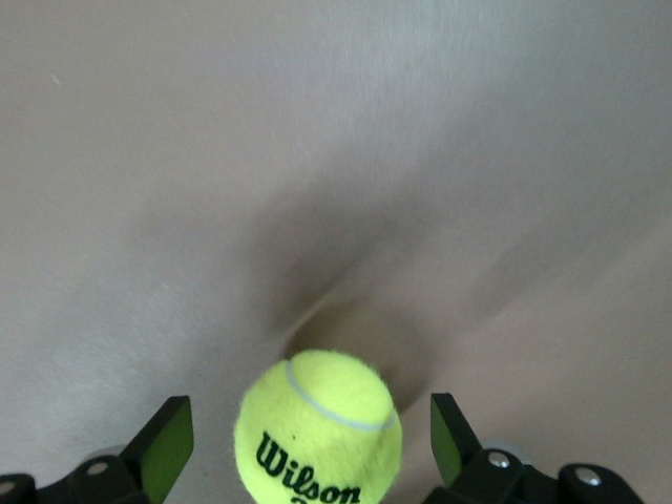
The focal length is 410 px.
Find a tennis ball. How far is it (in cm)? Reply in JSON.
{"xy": [318, 427], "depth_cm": 14.8}
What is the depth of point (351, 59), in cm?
16.9
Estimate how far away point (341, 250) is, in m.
0.186
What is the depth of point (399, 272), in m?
0.189
